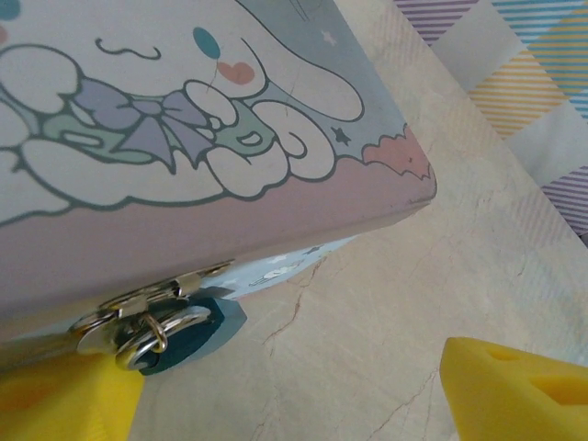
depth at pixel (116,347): 7.3 cm
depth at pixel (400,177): 9.1 cm
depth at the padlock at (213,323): 8.3 cm
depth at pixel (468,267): 25.4 cm
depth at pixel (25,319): 4.0 cm
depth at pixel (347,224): 7.4 cm
